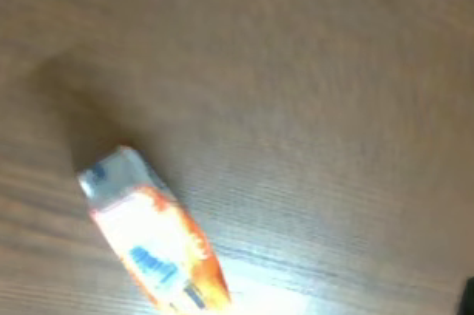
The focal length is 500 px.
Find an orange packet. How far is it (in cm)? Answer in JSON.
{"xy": [159, 243], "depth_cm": 19.1}
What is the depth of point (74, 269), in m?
0.236
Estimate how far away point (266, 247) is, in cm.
27.0
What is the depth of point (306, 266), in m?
0.282
